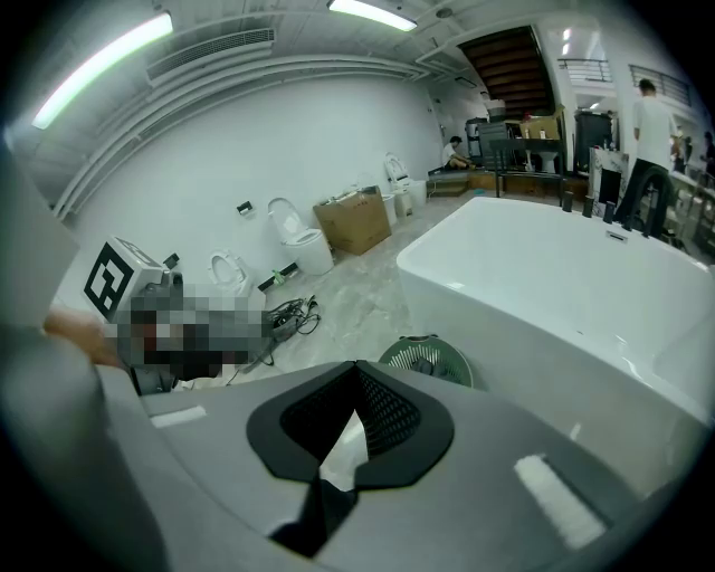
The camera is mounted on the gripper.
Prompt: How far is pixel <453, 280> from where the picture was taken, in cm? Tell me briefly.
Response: Relative to the camera, pixel <453, 280> sits at a depth of 39.2 cm.

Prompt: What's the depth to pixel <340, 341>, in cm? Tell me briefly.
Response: From the lens, pixel <340, 341> is about 106.4 cm away.

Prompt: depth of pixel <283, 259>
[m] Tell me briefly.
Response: Relative to the camera, pixel <283, 259> sits at a depth of 2.161 m.

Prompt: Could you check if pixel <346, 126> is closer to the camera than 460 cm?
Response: yes

